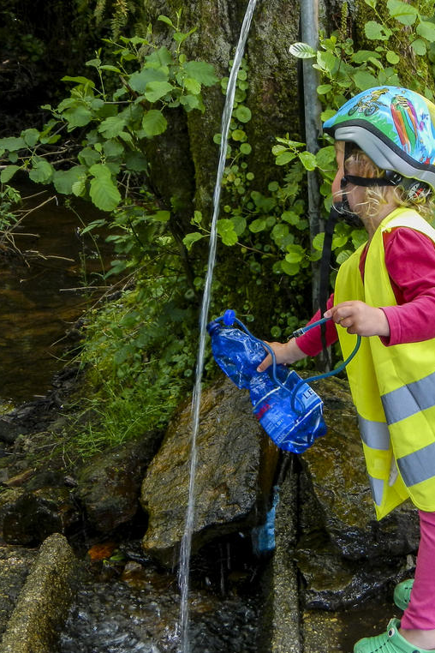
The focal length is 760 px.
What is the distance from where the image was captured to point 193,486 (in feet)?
9.68

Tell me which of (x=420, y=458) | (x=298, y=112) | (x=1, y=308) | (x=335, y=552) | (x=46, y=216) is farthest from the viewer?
(x=46, y=216)

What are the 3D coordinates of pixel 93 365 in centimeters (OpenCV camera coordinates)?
(-78, 24, 478)

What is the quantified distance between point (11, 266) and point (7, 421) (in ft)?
9.96

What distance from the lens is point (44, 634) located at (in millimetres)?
2419

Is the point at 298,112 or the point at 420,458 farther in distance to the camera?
the point at 298,112

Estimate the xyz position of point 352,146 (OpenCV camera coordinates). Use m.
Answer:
(0.38, -0.51, 2.15)

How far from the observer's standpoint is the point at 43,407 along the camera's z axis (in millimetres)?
4727

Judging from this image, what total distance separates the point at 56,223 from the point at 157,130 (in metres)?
5.76

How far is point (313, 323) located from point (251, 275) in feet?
4.09

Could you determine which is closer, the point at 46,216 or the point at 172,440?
the point at 172,440

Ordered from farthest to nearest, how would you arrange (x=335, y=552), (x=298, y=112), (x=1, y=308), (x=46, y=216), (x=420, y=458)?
(x=46, y=216) → (x=1, y=308) → (x=298, y=112) → (x=335, y=552) → (x=420, y=458)

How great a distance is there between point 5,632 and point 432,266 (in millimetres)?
1643

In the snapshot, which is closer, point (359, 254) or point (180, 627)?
point (359, 254)

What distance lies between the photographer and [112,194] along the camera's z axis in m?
2.94

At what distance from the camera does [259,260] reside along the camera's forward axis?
11.1 ft

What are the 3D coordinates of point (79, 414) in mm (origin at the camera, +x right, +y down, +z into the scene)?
(-773, 491, 4264)

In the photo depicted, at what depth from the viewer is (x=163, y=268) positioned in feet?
12.9

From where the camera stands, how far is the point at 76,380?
4.98 meters

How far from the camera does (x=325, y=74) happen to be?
2845 millimetres

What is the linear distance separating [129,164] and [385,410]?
161cm

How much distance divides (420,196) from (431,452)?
2.35 ft

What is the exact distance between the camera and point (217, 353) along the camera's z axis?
2.65m
